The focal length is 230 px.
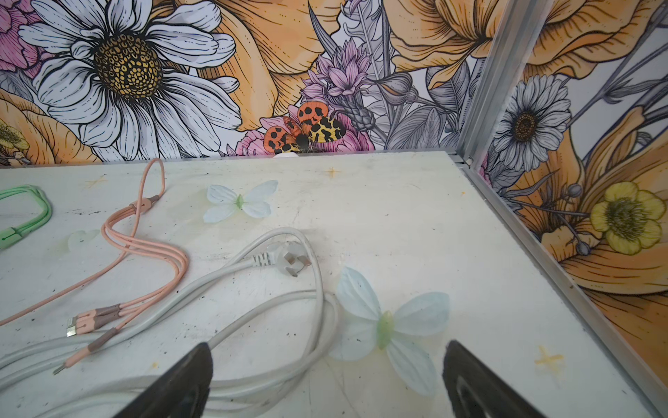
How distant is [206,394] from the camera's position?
8.8cm

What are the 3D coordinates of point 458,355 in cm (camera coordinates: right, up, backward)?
(4.6, -4.4, -8.2)

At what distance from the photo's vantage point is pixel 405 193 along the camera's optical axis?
13.04 inches

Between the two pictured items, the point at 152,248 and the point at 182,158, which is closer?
the point at 152,248

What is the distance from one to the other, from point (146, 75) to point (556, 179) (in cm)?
60.1

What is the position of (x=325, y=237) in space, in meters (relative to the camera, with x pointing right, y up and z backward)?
(-0.002, -0.018, -0.276)

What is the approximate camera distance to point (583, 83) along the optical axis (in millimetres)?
263

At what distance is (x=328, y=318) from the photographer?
0.681 ft

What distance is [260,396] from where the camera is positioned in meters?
0.17

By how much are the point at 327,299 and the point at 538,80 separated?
390 millimetres

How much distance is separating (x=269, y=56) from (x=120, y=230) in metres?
0.30

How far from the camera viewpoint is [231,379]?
0.18 meters

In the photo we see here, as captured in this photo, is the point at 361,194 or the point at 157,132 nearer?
the point at 361,194

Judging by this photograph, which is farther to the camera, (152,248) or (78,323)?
(152,248)

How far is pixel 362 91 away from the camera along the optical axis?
1.283 ft

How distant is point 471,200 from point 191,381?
1.143 ft

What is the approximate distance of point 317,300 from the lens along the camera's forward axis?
21.3cm

